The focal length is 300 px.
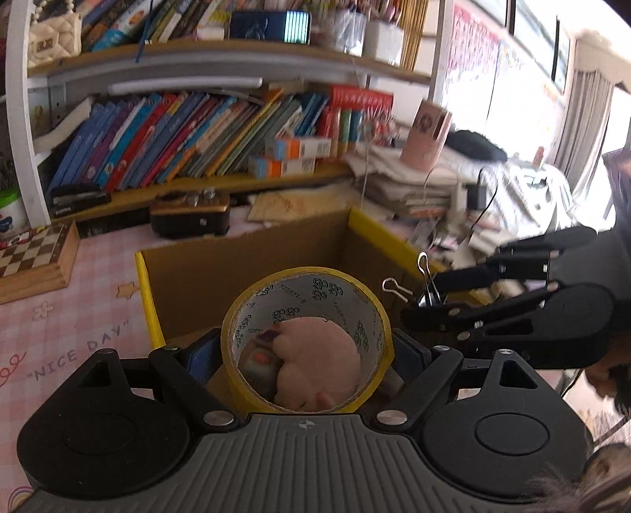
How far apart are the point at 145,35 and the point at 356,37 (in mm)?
415

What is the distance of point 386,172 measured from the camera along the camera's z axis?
0.57m

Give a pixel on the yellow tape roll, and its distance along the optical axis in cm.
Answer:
(307, 341), 21.4 cm

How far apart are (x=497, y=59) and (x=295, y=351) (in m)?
1.79

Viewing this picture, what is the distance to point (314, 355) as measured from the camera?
0.21 meters

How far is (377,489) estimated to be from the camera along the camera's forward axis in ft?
0.13

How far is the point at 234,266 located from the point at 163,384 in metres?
0.21

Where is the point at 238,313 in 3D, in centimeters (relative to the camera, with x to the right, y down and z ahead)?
(-3.1, 2.4, 13.5)

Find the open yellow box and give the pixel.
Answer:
(252, 253)

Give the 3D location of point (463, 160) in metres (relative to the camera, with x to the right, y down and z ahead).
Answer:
(0.656, -0.424, 1.045)

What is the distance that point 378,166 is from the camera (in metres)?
0.58

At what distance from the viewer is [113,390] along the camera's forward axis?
6.2cm

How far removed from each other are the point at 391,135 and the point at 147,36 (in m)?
0.63

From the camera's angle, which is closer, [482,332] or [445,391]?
[445,391]

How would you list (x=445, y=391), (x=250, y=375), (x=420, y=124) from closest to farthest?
(x=445, y=391), (x=250, y=375), (x=420, y=124)

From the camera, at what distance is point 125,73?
454mm

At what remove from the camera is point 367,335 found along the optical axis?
150 mm

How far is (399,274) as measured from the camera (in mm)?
289

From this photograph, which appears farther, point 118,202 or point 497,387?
point 118,202
